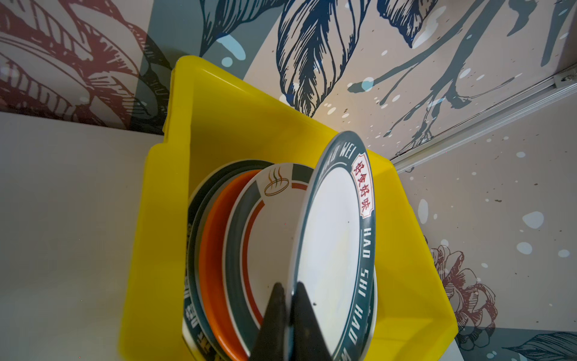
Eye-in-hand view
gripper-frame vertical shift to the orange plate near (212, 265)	Down by 3.2 centimetres.
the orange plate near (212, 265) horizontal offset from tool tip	Left by 5.4 centimetres.
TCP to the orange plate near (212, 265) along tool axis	4.1 centimetres.
